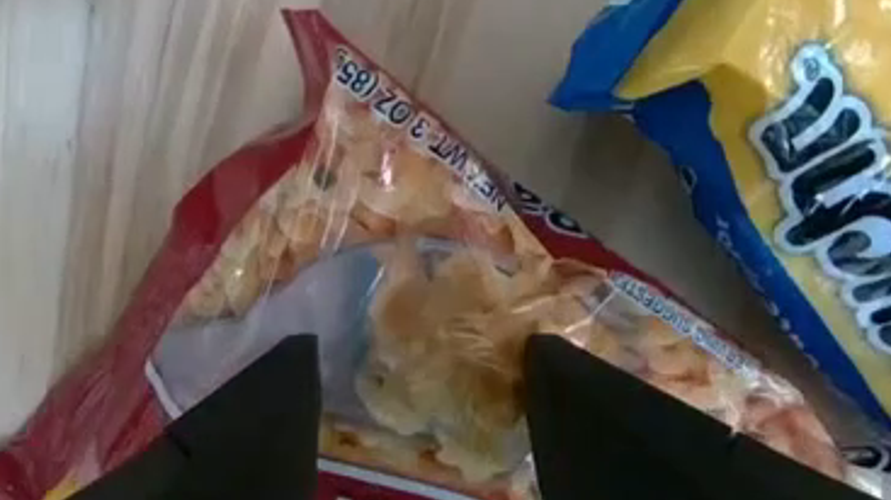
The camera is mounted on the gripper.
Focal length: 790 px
As pictured, are the gripper fingers to the right or the left of the yellow-and-blue packet located at (884, 183)?
Answer: Left
Toward the red beef packet located at (411, 311), does the yellow-and-blue packet located at (884, 183) need to move up or down in the image?
Answer: Down
In the photo, does the yellow-and-blue packet located at (884, 183) lie right or left of the red beef packet located at (411, 311)?
Answer: Right
